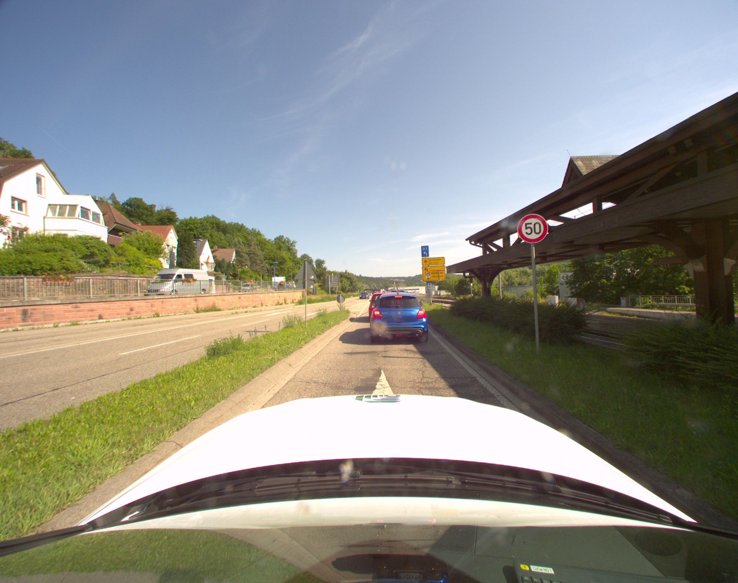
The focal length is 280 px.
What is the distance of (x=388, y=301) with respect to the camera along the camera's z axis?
30.5ft

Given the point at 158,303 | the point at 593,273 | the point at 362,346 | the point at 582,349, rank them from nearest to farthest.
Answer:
1. the point at 582,349
2. the point at 362,346
3. the point at 158,303
4. the point at 593,273

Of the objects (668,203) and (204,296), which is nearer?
(668,203)

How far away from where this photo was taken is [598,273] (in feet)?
108

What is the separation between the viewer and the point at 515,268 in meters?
14.8

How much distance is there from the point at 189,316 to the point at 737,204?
21427mm

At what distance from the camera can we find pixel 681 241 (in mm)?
5458

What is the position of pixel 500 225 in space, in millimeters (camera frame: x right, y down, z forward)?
(5656, -2828, 12376)

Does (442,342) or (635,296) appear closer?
(442,342)

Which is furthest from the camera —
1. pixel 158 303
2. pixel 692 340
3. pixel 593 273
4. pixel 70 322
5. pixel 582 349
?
pixel 593 273

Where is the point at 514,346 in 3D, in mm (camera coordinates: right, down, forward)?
(3179, 1274, 6274)

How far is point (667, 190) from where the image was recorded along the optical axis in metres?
4.41

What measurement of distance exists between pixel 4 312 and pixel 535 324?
19.2 meters

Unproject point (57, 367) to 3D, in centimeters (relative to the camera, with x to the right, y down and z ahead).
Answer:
(-687, 168, 600)

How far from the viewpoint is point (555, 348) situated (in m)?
6.07

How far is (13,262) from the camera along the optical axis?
1599 centimetres

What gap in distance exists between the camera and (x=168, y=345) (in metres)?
8.25

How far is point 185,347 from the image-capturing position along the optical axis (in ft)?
26.3

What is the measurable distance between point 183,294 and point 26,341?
531 inches

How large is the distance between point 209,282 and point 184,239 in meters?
42.5

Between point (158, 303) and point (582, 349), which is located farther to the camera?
point (158, 303)

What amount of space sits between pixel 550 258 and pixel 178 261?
62.9 metres

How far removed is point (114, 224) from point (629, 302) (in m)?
61.9
